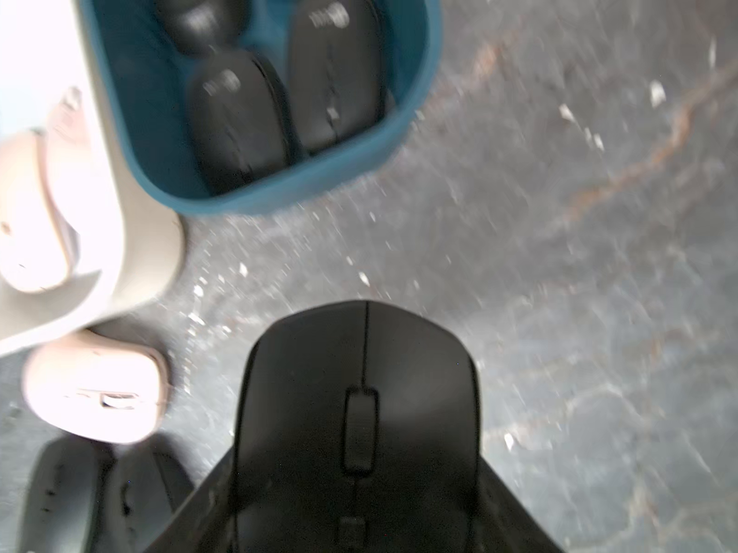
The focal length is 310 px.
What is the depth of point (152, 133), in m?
0.172
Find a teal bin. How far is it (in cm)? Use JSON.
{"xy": [145, 70], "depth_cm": 18.2}
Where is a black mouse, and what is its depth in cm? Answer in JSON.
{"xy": [335, 49], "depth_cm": 17.5}
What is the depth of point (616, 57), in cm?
18.1
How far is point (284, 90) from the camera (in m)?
0.205
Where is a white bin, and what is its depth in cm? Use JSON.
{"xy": [6, 49], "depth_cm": 23.5}
